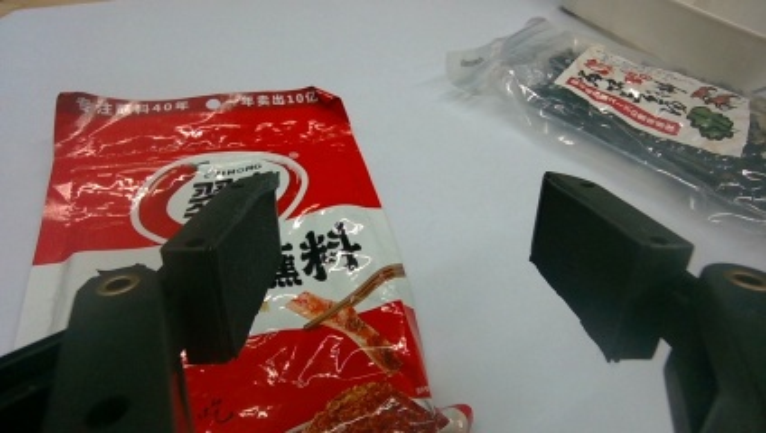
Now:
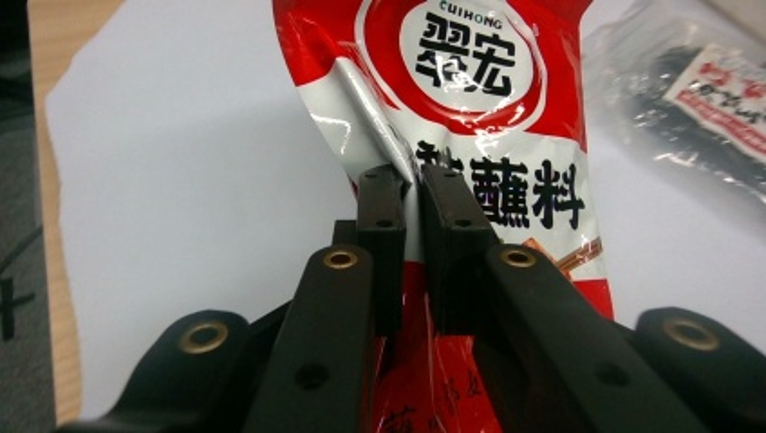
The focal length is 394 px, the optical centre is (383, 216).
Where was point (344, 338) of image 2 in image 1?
on the gripper
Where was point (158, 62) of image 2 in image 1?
[25, 63]
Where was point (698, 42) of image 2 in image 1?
[584, 45]
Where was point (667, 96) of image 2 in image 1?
[558, 81]
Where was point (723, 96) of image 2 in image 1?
[608, 82]
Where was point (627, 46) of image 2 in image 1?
[521, 49]
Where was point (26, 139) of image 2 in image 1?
out of view
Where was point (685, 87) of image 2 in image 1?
[573, 75]
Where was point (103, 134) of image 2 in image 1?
out of view
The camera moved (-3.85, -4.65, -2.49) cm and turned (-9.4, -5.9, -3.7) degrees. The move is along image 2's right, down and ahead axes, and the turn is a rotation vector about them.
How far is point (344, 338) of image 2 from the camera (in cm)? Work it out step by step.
In image 1: it moves with the camera, so can't triangulate
Estimated depth ≈ 5.8 cm
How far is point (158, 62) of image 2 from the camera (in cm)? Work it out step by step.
In image 1: (25, 63)
Lens distortion: small
Without the rotation = (25, 63) rotated by (9.4, 5.9, 3.7) degrees = (80, -22)
Shift in y = -22 - 62 = -84 px
Pixels from centre = -22 - 216 = -238 px
Depth = (focal length · move down - pixels from centre · move ahead) / shift = (394 · (-4.65) - (-238) · (-2.49)) / (-84) = (-1832.1 - 592.62) / (-84) = -2424.72 / (-84) = 28.9 cm
